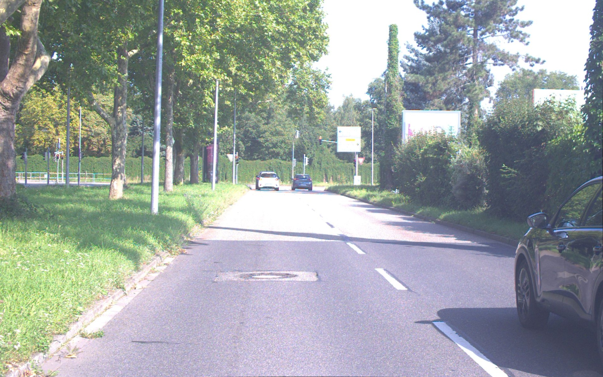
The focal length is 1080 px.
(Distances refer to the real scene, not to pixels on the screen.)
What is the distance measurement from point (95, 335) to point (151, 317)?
54.7 inches

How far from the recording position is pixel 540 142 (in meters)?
25.4

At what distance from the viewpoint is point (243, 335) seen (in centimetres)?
1009

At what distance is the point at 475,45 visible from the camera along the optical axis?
71.5 metres

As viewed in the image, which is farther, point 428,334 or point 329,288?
point 329,288

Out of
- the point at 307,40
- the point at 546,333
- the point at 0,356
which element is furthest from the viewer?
the point at 307,40

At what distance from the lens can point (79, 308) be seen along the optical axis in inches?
404

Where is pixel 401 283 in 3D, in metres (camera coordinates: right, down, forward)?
(1.41, 1.36, 14.87)

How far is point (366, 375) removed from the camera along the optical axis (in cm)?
819

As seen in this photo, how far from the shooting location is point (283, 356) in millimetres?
8989

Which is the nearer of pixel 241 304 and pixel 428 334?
pixel 428 334

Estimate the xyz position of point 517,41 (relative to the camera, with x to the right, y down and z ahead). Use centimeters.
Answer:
(1476, -962, 7278)

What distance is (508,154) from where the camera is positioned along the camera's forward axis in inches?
1135

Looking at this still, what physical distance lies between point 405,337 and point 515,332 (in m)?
1.18

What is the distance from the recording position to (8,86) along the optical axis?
22.0 meters

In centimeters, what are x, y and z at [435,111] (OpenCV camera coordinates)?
(883, -477, 7012)

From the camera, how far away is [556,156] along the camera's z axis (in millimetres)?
24084

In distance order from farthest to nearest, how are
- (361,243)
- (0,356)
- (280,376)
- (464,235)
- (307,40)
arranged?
(307,40) > (464,235) > (361,243) > (280,376) > (0,356)

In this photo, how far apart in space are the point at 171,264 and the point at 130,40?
50.5ft

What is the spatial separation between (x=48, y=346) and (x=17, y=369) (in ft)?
2.75

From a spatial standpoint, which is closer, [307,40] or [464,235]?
[464,235]

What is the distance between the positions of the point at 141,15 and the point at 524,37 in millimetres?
47390

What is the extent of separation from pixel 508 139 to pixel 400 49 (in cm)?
4388
